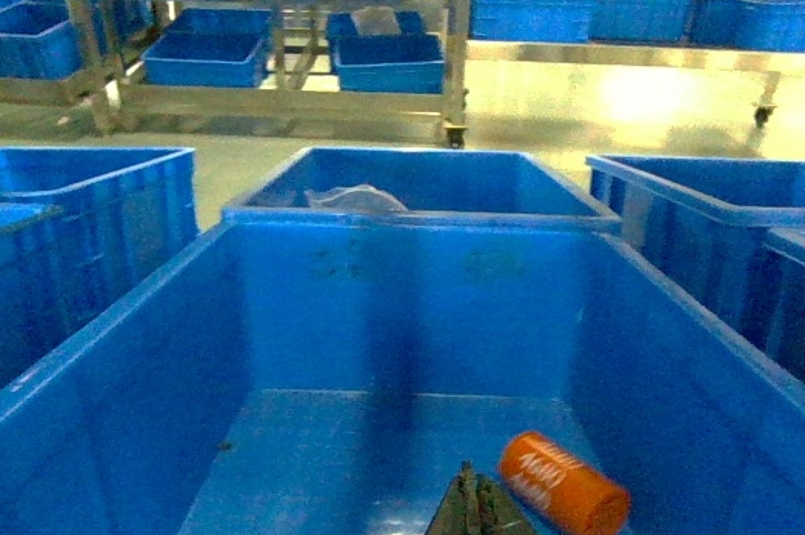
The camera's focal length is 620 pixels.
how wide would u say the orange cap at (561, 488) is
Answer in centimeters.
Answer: About 4.2 centimeters.
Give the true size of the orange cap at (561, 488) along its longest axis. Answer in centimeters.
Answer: 8.8 centimeters, roughly.
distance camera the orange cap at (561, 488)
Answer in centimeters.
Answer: It's about 39.1 centimeters away.
